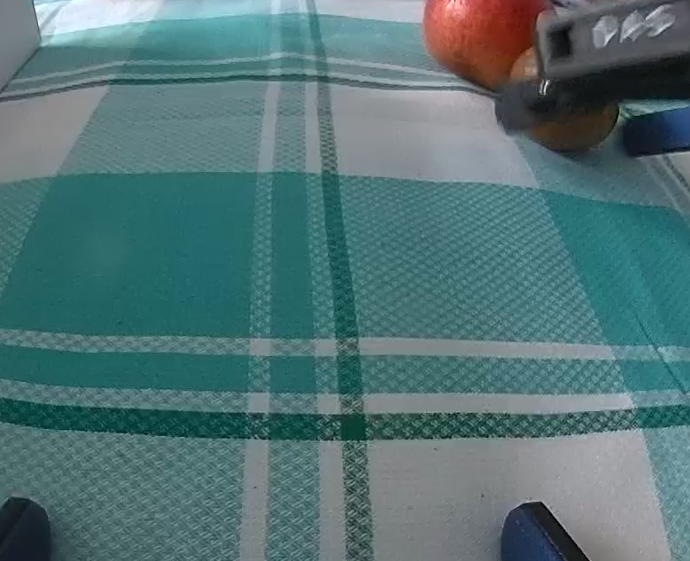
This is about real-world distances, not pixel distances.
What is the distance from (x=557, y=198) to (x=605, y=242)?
0.026 m

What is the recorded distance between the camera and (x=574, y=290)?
0.164 meters

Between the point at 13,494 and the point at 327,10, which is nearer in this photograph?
the point at 13,494

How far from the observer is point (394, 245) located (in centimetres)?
16.8

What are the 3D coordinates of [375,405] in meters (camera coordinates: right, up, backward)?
(0.008, -0.030, -0.129)

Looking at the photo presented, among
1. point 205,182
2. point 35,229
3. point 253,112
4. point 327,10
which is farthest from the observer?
point 327,10

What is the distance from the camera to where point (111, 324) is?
0.136 metres

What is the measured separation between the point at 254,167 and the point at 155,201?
1.49 inches

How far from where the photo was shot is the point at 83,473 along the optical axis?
4.20 inches

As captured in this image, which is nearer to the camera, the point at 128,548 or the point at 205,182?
the point at 128,548

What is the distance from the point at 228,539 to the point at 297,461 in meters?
0.024

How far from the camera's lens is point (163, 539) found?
100 mm

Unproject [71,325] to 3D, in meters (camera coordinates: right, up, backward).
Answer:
(-0.074, -0.011, -0.135)

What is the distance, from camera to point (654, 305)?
16.4 centimetres

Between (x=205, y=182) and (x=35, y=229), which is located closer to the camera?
(x=35, y=229)

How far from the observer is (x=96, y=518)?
0.100m

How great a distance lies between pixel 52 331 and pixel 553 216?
16.9cm

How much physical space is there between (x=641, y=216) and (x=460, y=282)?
100mm

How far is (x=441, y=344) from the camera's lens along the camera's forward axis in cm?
14.3

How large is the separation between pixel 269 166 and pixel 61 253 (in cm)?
7.8

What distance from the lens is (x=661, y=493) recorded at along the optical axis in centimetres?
11.8

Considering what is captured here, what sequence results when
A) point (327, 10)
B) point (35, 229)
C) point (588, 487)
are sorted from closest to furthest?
point (588, 487), point (35, 229), point (327, 10)

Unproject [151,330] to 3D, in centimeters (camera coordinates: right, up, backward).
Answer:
(-5.1, -1.2, -13.7)
